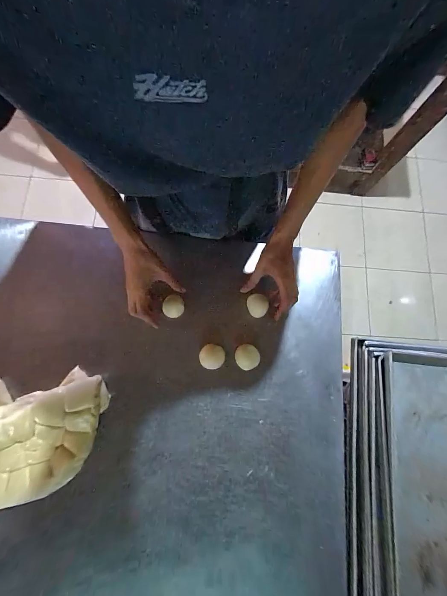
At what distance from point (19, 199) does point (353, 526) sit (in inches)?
77.63

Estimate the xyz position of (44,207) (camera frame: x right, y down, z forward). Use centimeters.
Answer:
(-102.5, -52.1, 145.8)

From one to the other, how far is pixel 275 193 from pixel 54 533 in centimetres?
73.3

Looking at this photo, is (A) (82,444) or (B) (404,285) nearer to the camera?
(A) (82,444)

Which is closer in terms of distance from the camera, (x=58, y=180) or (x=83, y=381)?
(x=83, y=381)

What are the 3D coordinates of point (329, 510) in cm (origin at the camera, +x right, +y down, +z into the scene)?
(19.8, 39.6, 47.8)

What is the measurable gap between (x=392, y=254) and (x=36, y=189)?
224.0 centimetres

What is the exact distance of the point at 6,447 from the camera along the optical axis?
44.6cm

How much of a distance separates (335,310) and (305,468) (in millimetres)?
319

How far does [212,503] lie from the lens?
18.52 inches

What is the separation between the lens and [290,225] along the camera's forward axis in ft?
1.540

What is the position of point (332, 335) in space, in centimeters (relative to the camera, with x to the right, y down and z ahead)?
(23.2, 8.1, 54.6)

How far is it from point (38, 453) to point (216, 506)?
0.335m

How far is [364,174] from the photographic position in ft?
4.527

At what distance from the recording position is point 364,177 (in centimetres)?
138.0

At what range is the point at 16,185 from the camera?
57.39 inches

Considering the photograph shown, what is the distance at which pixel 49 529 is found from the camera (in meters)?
0.446

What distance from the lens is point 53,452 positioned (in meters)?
0.463

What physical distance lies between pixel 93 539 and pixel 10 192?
1.734 m

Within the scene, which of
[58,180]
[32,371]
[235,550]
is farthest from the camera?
[58,180]

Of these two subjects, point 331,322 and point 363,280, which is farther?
point 363,280

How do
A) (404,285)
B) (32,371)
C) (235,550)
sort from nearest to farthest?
(235,550) < (32,371) < (404,285)

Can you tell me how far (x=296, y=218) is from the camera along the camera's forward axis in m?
0.464
